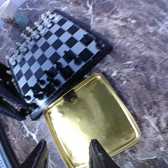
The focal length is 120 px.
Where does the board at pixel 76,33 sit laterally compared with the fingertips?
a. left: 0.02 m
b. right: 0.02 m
b. right: 0.02 m
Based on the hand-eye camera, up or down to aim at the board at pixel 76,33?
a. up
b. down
a. up
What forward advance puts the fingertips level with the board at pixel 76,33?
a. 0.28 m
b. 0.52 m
a. 0.28 m
